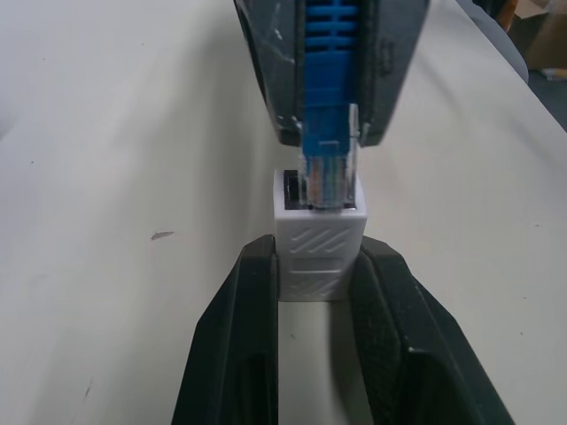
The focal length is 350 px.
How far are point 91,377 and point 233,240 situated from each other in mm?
51

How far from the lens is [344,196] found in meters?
0.068

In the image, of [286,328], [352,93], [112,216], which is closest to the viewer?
[352,93]

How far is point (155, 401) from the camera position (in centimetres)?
8.1

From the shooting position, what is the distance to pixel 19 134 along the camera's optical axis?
14.1cm

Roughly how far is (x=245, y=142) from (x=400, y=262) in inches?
3.46

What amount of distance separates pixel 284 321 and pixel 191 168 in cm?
6.9

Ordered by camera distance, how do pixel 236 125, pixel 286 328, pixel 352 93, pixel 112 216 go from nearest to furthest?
pixel 352 93 → pixel 286 328 → pixel 112 216 → pixel 236 125

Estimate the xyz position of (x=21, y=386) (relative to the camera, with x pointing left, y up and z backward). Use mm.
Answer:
(63, -41, -82)

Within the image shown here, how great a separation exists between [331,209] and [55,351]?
7.8 cm

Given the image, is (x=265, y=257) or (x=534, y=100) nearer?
(x=265, y=257)

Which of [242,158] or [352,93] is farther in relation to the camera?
[242,158]

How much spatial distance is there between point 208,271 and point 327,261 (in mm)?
38

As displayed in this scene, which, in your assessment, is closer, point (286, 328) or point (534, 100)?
point (286, 328)

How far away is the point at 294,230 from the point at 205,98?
11.1 centimetres

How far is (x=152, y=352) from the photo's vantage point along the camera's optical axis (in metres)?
0.087

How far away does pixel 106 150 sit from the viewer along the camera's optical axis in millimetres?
137

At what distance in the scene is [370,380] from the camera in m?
0.072

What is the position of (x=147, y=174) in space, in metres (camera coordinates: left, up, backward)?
(0.050, 0.014, -0.128)

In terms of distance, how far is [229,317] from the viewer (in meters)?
0.064

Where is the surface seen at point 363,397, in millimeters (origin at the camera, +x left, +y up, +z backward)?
(-19, -43, -81)

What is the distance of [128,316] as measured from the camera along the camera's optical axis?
93 mm

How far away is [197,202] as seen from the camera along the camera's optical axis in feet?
0.394
